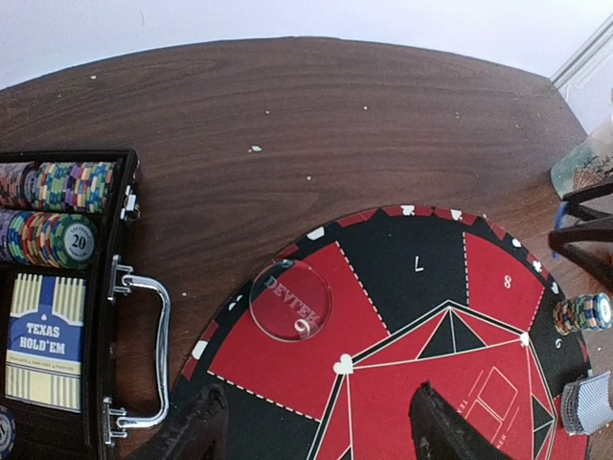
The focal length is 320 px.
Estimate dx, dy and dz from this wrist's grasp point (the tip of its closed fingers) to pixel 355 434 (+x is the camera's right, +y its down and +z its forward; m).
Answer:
(0.029, 0.092, 0.116)

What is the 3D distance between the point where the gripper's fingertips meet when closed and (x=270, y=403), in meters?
0.132

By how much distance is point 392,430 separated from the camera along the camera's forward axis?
0.710 ft

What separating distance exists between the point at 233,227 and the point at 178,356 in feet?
0.351

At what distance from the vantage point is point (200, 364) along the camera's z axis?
203 millimetres

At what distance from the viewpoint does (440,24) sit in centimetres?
39.7

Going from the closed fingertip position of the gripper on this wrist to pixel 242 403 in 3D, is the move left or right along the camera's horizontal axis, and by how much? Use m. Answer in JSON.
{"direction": "left", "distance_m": 0.052}

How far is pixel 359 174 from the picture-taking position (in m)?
0.298

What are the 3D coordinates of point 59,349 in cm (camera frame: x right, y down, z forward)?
(-16.9, 7.2, 15.9)

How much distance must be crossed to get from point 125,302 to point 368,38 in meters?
0.442

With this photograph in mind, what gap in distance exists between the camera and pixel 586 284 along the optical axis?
0.343 m

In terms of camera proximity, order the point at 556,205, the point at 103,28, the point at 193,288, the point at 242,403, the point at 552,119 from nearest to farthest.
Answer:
1. the point at 242,403
2. the point at 193,288
3. the point at 103,28
4. the point at 556,205
5. the point at 552,119

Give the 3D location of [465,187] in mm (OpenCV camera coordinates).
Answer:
(168, -59, 332)

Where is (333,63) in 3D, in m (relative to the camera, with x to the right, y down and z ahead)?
(0.022, -0.215, 0.354)

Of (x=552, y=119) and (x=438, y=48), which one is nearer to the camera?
(x=438, y=48)

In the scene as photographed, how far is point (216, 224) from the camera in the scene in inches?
9.66

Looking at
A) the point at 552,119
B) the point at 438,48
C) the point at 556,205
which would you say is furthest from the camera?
the point at 552,119

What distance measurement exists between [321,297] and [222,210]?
10.4 centimetres

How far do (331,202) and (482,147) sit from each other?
0.239m

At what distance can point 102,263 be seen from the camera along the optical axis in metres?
0.180

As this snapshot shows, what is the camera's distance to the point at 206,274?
22.9cm

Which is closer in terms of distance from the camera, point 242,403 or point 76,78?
point 242,403

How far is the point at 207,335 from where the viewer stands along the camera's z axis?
0.212 metres

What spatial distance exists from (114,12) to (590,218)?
507 millimetres

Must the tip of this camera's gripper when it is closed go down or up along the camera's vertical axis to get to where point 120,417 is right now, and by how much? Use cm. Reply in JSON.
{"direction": "down", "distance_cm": 5.8}

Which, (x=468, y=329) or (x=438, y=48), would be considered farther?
(x=438, y=48)

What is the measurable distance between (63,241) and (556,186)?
58.1 cm
